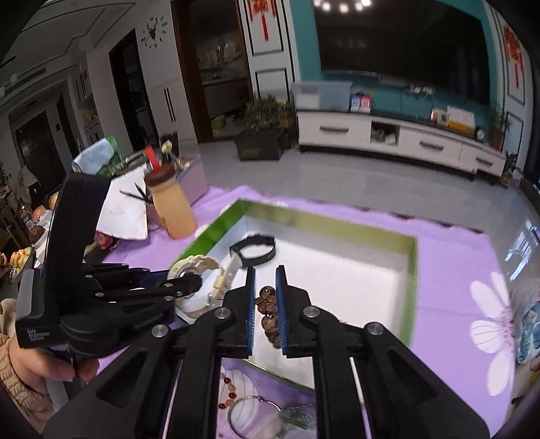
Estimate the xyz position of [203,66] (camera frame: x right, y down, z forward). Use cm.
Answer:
(-121.6, -290.6, 302.2)

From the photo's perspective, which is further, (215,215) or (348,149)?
(348,149)

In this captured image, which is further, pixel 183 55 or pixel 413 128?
pixel 183 55

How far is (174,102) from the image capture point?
88.16 inches

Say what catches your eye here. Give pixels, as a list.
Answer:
- wire ring (250, 415)

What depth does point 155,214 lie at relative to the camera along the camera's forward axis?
1.317 ft

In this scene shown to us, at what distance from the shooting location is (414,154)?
131.3 centimetres

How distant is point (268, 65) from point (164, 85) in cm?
152.3

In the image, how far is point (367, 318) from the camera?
220mm

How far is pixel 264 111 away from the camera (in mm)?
1695

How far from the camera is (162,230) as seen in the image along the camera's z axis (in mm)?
421

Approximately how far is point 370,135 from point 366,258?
1493 millimetres

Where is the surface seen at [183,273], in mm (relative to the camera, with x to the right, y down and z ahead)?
(-82, 52, 189)

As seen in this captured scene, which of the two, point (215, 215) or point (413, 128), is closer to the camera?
point (215, 215)

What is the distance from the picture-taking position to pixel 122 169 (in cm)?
45.8

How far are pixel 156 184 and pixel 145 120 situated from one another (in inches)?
162.49

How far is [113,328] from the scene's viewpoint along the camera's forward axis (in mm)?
80

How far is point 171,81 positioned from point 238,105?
149.6 cm
